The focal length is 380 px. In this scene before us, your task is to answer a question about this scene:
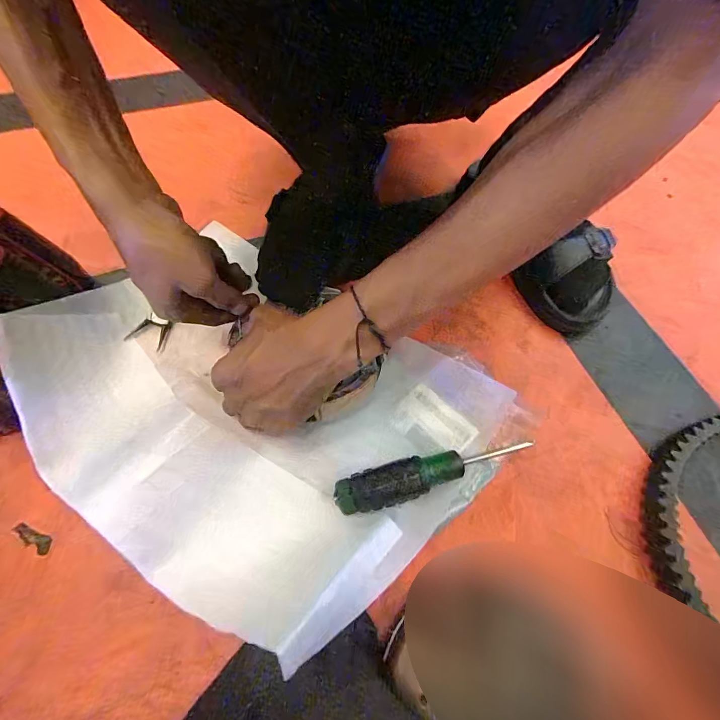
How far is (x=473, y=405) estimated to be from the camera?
342 mm

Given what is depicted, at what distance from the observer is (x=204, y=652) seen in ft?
0.88

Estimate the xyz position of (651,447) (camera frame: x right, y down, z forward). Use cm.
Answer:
(26.9, 8.1, 34.8)

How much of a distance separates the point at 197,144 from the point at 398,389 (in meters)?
0.47

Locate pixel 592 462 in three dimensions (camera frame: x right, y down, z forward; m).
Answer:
(0.213, 0.094, 0.345)

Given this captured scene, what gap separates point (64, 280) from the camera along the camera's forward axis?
0.37 m

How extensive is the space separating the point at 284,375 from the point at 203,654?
0.672 ft

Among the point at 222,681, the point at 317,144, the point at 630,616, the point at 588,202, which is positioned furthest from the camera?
the point at 317,144

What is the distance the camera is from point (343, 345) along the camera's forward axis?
0.828ft

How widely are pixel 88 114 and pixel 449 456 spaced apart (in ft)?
1.14

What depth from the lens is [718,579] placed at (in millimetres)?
292

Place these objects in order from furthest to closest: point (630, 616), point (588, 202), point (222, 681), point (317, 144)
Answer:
1. point (317, 144)
2. point (630, 616)
3. point (222, 681)
4. point (588, 202)

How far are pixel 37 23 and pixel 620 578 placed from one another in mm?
546

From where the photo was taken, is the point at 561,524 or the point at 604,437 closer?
the point at 561,524

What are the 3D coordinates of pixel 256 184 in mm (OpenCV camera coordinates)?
(-137, -233, 500)

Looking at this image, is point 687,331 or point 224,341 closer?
point 224,341

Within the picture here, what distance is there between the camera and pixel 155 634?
0.896 feet

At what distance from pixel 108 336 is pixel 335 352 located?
9.96 inches

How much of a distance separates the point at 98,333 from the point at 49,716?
286 mm

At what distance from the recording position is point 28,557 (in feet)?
0.97

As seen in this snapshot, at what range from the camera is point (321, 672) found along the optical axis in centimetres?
24.7

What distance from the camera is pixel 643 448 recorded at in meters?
0.35

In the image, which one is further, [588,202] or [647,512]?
[647,512]
